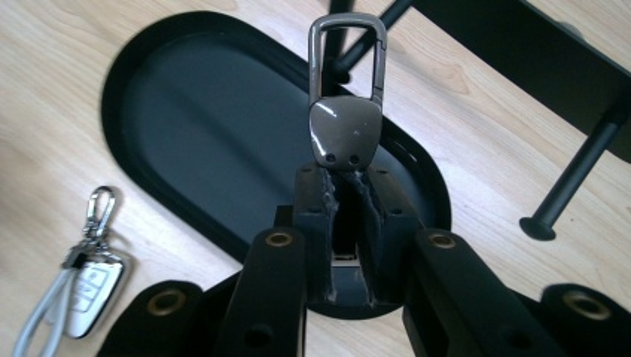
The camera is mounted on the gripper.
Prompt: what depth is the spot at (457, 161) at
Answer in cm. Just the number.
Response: 28.3

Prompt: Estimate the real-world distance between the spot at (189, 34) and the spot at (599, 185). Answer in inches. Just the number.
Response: 15.1

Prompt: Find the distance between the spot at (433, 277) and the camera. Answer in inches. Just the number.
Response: 2.5

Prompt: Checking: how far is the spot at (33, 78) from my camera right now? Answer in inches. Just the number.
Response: 10.9

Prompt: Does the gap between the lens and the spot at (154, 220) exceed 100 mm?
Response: Yes.

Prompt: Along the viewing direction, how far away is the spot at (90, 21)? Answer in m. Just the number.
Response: 0.282

